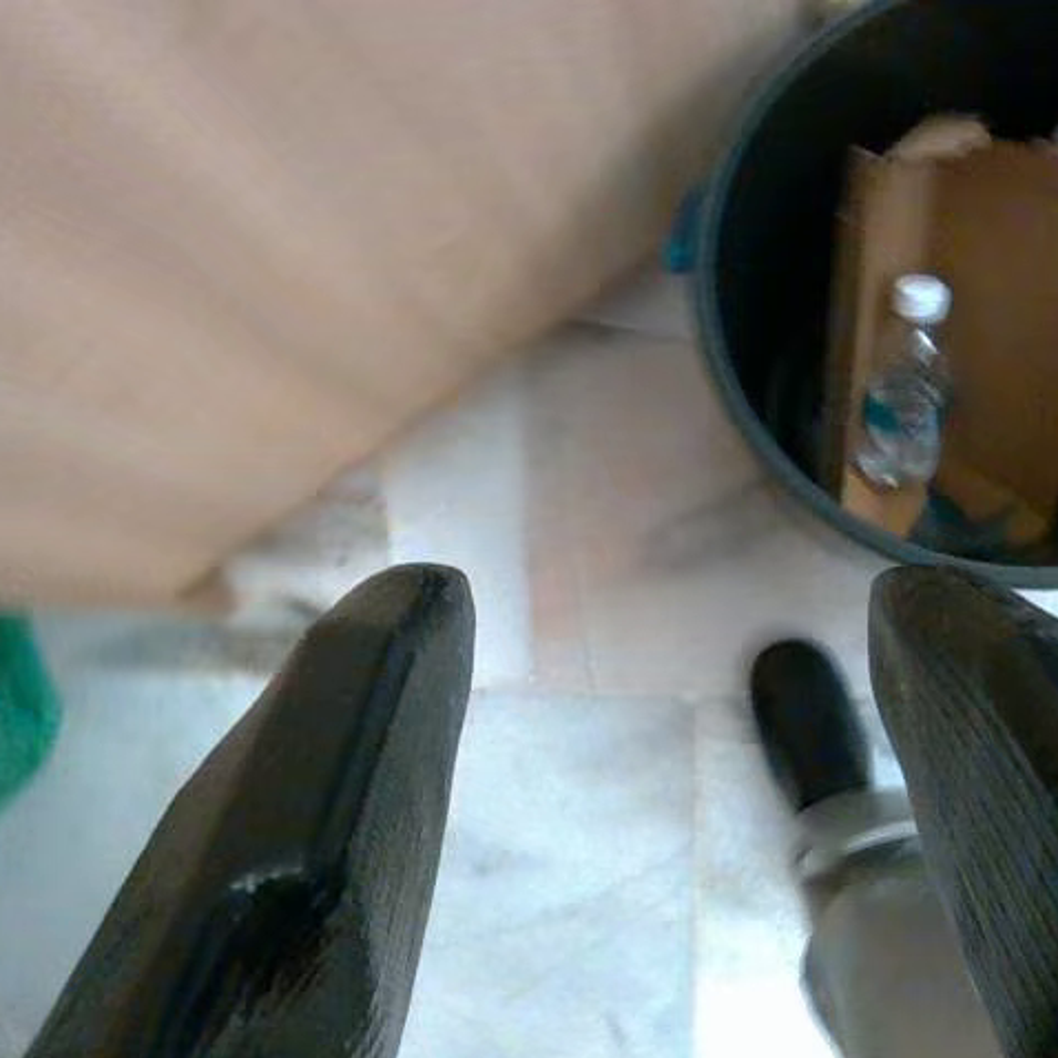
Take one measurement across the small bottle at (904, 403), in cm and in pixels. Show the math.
Actual size ≈ 13.9 cm
Opposite edges: (892, 487), (923, 275)
Size in pixels = √((923 - 892)² + (487 - 275)²) = 214 px
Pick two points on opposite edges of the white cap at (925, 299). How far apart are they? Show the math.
Actual size ≈ 3.4 cm
Opposite edges: (893, 299), (950, 299)
Size in pixels = 950 - 893 = 57 px
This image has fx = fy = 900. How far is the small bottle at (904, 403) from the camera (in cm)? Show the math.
Distance = focal length · actual size / size in pixels = 900 · 13.9 / 214 = 58.5 cm
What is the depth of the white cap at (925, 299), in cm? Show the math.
Distance = focal length · actual size / size in pixels = 900 · 3.4 / 57 = 53.7 cm
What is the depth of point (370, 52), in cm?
31.9
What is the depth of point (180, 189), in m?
0.322
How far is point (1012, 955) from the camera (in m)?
0.070
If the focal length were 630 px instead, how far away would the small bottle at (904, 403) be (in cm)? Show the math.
Distance = focal length · actual size / size in pixels = 630 · 13.9 / 214 = 40.9 cm
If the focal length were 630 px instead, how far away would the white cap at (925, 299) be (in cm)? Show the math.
Distance = focal length · actual size / size in pixels = 630 · 3.4 / 57 = 37.6 cm
